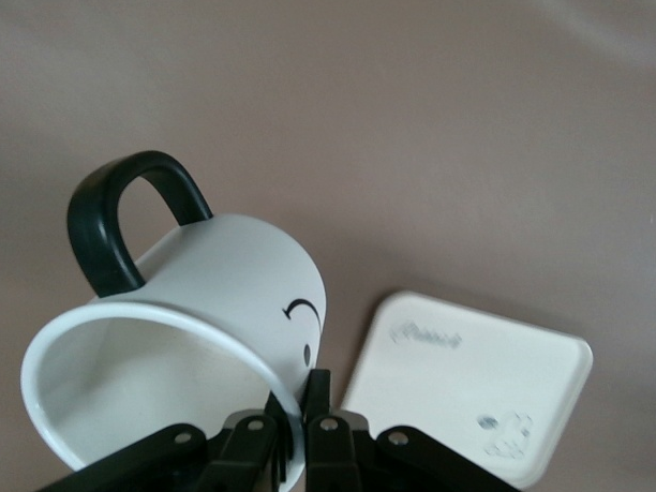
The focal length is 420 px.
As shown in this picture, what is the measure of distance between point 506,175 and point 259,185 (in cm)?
27.2

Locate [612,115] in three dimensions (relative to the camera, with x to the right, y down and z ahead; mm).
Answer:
(326, -150, 473)

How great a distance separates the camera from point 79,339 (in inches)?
5.63

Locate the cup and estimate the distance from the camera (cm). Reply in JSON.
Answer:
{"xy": [207, 300], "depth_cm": 12.9}

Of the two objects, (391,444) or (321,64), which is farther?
(321,64)

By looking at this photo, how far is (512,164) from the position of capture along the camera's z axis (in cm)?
46.2

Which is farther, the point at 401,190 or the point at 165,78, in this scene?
the point at 401,190

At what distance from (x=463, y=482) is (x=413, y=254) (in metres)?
0.376

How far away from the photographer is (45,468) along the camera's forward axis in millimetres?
426

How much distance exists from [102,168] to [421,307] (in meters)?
0.392

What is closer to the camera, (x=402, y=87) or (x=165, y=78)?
(x=165, y=78)

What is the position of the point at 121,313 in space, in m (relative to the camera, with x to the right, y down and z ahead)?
(-0.059, 0.019, 0.118)

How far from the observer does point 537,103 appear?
452 mm

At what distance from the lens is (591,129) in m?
0.472

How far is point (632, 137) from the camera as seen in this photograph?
0.486m

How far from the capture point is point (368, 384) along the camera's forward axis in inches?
18.80

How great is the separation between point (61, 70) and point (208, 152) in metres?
0.138

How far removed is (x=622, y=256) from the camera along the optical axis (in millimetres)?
520
